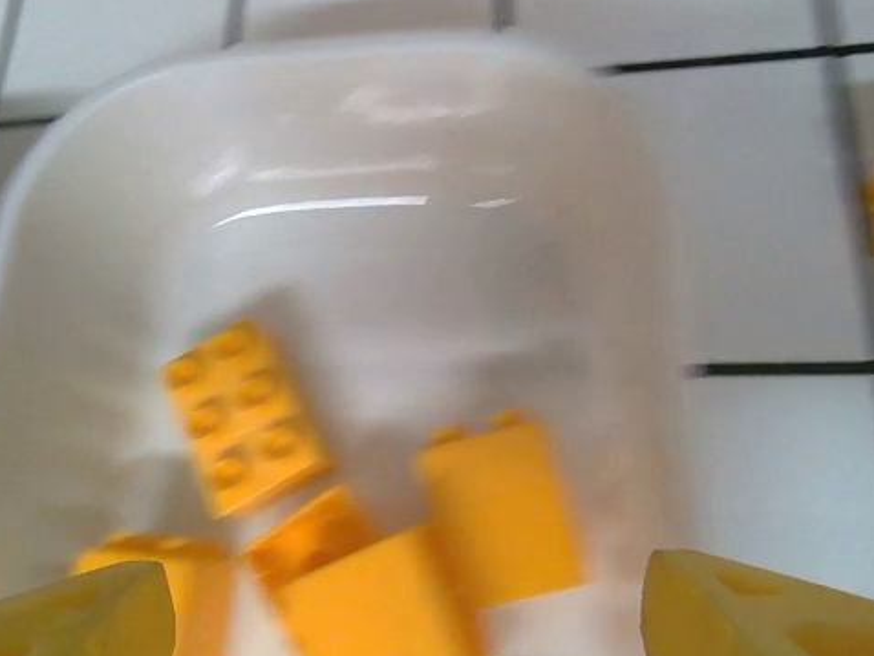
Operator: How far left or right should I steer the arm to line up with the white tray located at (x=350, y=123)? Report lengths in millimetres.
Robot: Left: 13 millimetres.
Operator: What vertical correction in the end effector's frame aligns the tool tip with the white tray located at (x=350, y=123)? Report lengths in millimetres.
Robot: Up: 35 millimetres.
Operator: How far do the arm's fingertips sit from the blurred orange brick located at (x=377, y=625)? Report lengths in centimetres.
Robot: 7.4 centimetres.
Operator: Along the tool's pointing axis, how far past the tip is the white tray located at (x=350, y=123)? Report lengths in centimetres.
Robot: 13.2 centimetres.
